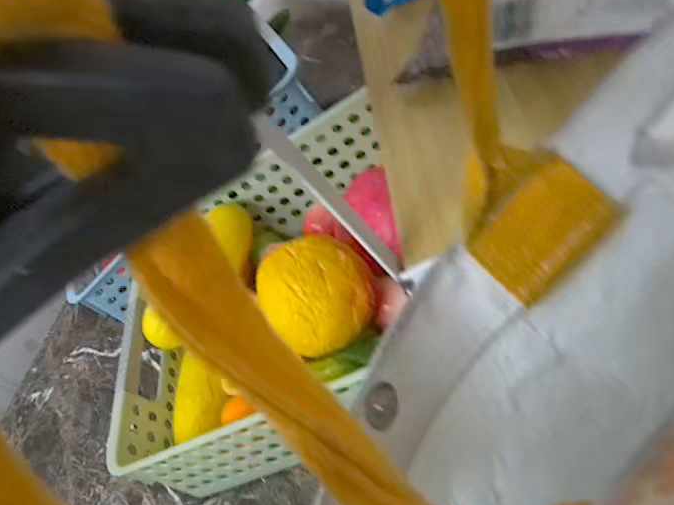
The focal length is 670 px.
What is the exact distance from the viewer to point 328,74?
26.70 inches

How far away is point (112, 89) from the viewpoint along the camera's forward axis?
7.3 centimetres

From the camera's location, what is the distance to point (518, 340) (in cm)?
21.6

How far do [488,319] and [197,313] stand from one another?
12.8 centimetres

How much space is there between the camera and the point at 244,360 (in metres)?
0.11

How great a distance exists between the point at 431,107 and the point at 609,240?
11.9cm

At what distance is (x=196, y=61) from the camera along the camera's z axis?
0.08 m

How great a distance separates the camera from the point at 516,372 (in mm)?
219

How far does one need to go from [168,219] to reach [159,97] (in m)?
0.02

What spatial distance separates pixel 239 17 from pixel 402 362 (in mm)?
145

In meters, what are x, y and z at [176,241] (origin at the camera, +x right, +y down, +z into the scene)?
(-0.026, -0.002, 0.102)

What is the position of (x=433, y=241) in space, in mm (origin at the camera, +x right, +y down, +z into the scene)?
(35, -4, 268)

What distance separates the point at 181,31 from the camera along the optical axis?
0.261ft

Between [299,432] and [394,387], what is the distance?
9.7 cm

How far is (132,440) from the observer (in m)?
0.47

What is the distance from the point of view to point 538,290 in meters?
0.21

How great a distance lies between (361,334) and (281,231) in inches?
6.60

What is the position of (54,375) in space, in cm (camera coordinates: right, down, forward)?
(-32.0, 12.9, 71.4)
